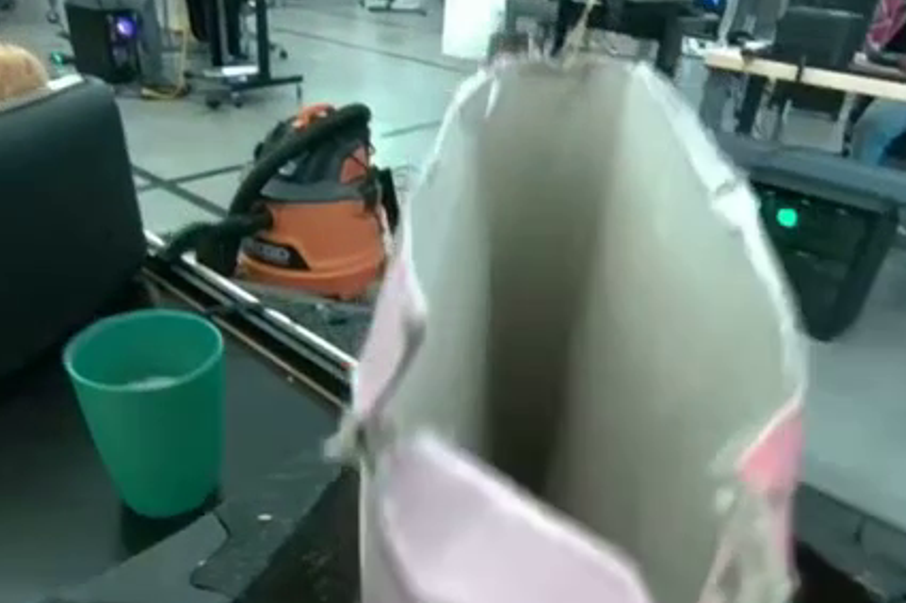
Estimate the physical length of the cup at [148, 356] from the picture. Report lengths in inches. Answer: Roughly 4.6 inches.
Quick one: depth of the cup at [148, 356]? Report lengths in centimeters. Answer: Roughly 40.2 centimeters.
